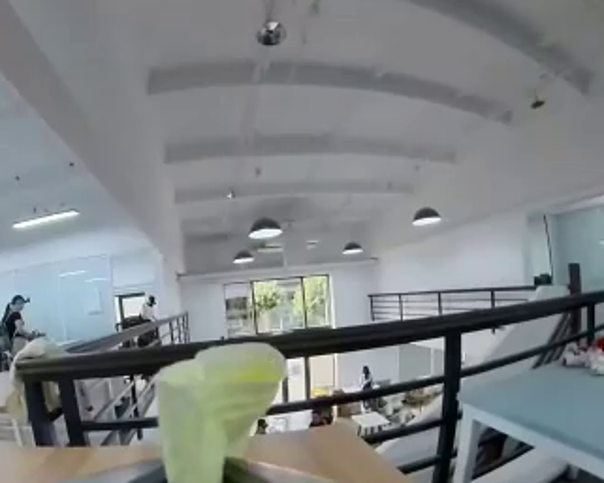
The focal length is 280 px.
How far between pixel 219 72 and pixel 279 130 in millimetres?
1502

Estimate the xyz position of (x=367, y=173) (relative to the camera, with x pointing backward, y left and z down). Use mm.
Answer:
(-6097, -1325, -1353)

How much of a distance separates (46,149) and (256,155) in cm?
319.7

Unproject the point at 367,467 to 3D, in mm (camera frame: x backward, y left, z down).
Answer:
(-508, -177, 458)

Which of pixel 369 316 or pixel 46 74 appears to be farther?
pixel 369 316

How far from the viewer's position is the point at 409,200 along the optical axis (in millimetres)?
6906

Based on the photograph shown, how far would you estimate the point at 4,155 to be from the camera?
2.691 m

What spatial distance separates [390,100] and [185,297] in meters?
5.650

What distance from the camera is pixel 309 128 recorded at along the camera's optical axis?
4596mm

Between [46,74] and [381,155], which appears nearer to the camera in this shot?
[46,74]

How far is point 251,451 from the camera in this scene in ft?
1.830

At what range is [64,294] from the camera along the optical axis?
155.66 inches

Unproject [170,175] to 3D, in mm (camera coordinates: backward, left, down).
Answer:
(-4724, 2209, -1254)

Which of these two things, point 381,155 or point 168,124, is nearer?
point 168,124

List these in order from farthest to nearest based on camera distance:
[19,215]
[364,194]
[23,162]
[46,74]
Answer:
[364,194] → [19,215] → [23,162] → [46,74]

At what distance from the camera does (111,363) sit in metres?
0.640

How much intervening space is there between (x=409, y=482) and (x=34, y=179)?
5.693 metres

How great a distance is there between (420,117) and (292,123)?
1.981m

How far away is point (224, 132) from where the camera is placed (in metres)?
4.229

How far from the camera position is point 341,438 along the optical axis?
64.6 centimetres

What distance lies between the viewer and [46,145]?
117.87 inches

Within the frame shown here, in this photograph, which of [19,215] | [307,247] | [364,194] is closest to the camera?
[19,215]

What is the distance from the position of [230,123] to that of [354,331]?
386.3 centimetres
